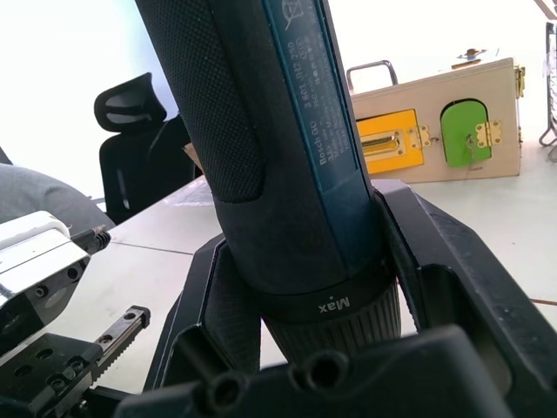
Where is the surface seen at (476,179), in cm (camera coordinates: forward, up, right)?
(40.6, 3.1, 23.4)

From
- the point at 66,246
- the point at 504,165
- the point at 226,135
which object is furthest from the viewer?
the point at 504,165

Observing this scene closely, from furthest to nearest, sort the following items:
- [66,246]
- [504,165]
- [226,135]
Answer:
[504,165], [66,246], [226,135]

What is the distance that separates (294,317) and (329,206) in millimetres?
27

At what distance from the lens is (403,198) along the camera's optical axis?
0.246 ft

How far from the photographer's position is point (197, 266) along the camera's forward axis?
0.253ft

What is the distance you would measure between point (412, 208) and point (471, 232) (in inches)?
0.47

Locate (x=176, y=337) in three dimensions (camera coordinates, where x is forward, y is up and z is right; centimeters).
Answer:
(6.1, -2.4, -1.9)

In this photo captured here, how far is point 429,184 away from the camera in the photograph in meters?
0.43

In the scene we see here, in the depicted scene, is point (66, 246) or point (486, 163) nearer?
point (66, 246)

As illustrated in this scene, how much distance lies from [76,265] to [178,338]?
0.265 feet

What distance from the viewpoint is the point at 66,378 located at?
13.4cm

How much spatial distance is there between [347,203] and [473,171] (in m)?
0.40

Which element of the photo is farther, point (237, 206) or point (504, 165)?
point (504, 165)

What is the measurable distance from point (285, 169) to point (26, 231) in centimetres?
10.9

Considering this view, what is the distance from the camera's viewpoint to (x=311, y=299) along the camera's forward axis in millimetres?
73

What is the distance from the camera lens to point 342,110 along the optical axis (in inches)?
2.57

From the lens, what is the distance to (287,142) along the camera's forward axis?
0.06m

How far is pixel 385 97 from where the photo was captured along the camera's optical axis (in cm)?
41.5

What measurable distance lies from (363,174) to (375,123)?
38.5cm

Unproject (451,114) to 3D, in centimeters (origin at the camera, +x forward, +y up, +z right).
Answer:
(37.7, 10.1, 18.9)

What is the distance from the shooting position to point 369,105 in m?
0.43

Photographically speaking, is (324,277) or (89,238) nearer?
(324,277)
